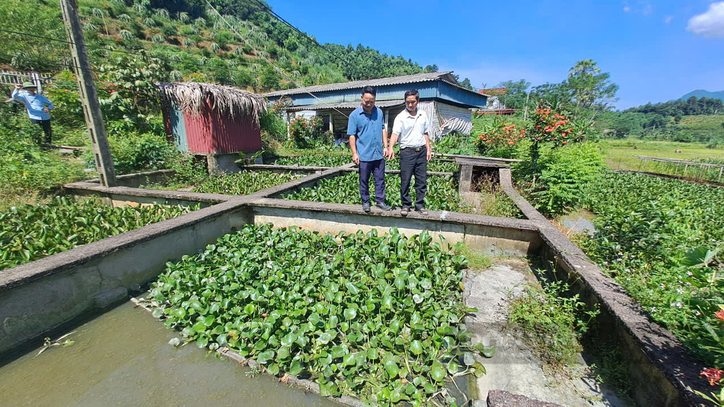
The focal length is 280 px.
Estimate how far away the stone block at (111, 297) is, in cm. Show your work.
Endpoints: (94, 303), (127, 290)
Actual size ≈ 37.9 cm
Size in the image = sqrt((127 - 94)^2 + (303 - 290)^2) = 35 px
Distance = focal length * actual size / size in the image = 280 * 37.9 / 35 = 303.2 cm
